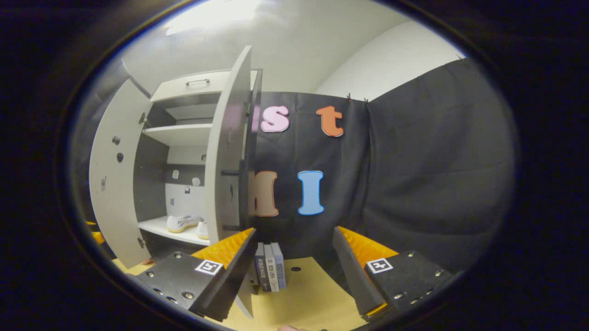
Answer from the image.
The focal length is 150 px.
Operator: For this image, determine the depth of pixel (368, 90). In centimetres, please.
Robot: Pixel (368, 90) appears at a camera distance of 106.0 centimetres.
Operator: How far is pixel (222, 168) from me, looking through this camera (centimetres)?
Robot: Pixel (222, 168) sits 21.2 centimetres from the camera.
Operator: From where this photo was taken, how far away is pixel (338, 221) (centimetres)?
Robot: Relative to the camera, pixel (338, 221) sits at a depth of 89.1 centimetres.
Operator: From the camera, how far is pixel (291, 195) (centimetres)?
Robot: Pixel (291, 195) is at a depth of 88.8 centimetres.
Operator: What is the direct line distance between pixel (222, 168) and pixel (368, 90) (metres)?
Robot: Taking depth into account, pixel (222, 168) and pixel (368, 90) are 1.421 metres apart.
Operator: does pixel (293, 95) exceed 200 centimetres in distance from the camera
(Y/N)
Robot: N
